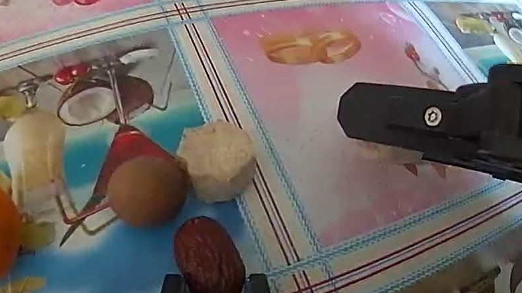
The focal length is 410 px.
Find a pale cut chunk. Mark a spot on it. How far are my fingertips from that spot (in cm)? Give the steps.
Where the fingertips would meet: at (210, 292), depth ≈ 13.1 cm
Pale cut chunk: at (218, 161), depth ≈ 12.7 cm
Forward = object depth - fingertip depth = 12.7 - 13.1 = -0.4 cm
Right of the fingertips ≈ 0.2 cm
Down from the fingertips ≈ -4.2 cm
Distance = √(forward² + right² + down²) = √((-0.4)² + 0.2² + (-4.2)²) = 4.2 cm
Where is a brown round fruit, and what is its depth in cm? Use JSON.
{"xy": [148, 191], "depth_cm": 12.2}
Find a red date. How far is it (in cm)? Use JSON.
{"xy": [208, 260], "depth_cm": 11.5}
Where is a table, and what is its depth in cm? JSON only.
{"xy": [383, 60], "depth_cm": 18.2}
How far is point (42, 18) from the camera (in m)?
0.19
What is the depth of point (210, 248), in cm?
11.6
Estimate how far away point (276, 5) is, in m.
0.20
